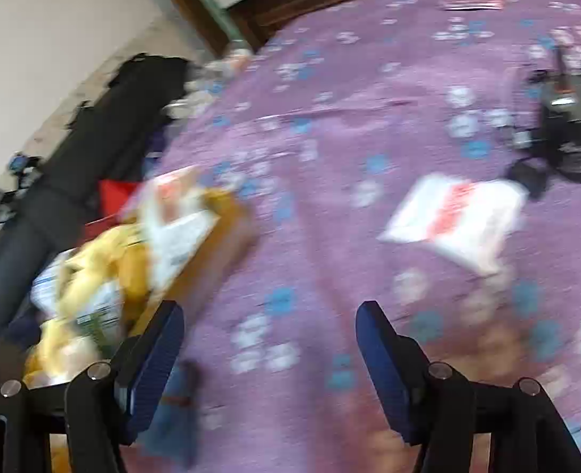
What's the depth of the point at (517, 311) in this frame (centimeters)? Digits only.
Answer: 14.6
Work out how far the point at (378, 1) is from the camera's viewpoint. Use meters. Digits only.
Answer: 0.503
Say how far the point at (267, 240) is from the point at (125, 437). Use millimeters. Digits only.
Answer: 222
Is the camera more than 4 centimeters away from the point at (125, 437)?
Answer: yes
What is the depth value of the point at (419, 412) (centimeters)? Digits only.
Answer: 6.8
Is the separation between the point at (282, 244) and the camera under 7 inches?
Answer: no
